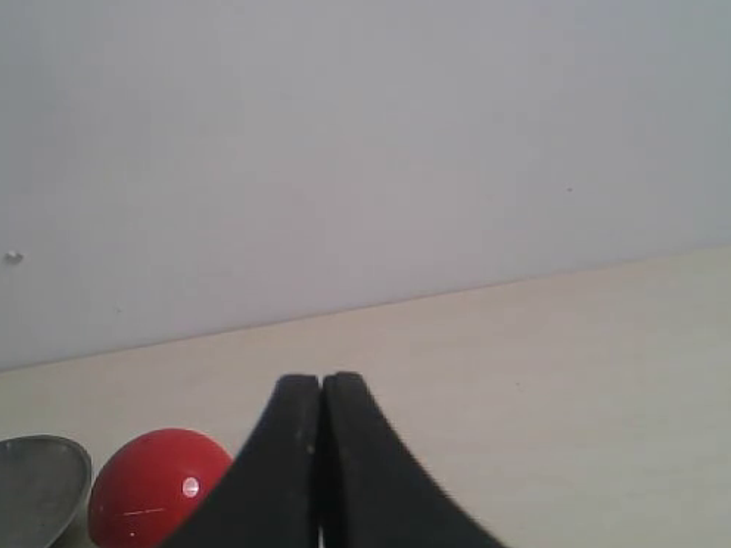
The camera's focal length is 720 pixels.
Find the distance between the red button at (162,473) and the camera. I need it in metres. A rough figure will do. Number only.
Answer: 0.41
tell me up or down in the wrist image to point at the red button at (162,473)
Answer: down
In the photo, does the red button at (162,473) appear to the left of the hand? Reply YES or NO.
Answer: YES.
